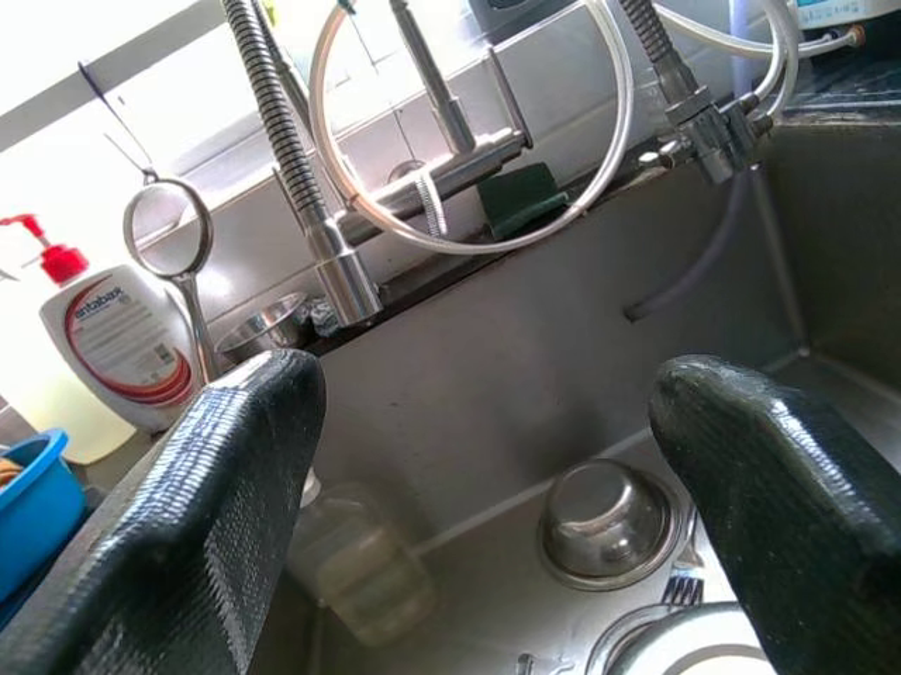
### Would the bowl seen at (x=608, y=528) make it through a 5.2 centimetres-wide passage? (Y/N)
N

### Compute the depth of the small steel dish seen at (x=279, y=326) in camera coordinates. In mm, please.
Its depth is about 448 millimetres.

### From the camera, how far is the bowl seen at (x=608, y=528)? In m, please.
About 0.435 metres.

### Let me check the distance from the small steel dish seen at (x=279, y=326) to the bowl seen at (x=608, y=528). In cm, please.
~30.0 centimetres

